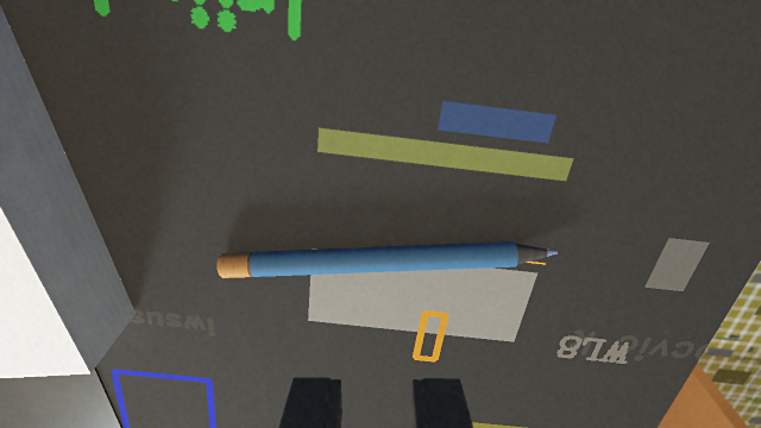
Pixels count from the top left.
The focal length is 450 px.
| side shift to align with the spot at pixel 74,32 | 10 cm to the left |
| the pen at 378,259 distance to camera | 18 cm |
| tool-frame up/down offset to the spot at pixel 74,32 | 8 cm up |
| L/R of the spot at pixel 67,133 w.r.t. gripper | left |
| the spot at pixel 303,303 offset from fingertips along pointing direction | 8 cm |
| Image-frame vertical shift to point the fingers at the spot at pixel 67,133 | up |
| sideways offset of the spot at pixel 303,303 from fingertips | 3 cm to the left |
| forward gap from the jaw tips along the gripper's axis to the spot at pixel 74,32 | 8 cm |
